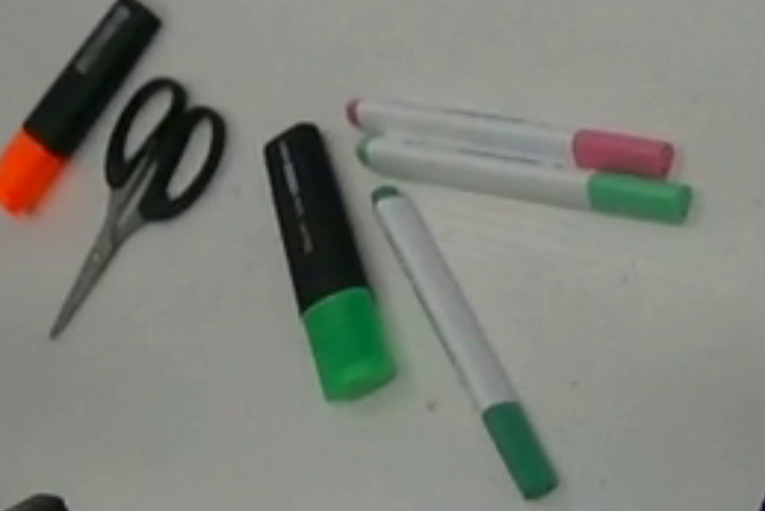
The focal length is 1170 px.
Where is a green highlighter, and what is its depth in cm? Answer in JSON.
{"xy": [329, 258], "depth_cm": 40.4}
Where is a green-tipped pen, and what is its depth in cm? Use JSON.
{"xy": [521, 175], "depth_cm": 38.4}
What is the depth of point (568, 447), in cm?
36.3
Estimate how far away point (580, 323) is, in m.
0.37
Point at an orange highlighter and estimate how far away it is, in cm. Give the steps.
Pixel: (72, 107)
Edge pixels: (0, 208), (146, 7)
Span in pixels = sqrt((146 - 0)**2 + (208 - 7)**2) = 248 px
True span ~ 10.5 cm
Distance = focal length * true span / span in pixels = 1170 * 10.5 / 248 = 49.5 cm
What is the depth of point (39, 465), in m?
0.47
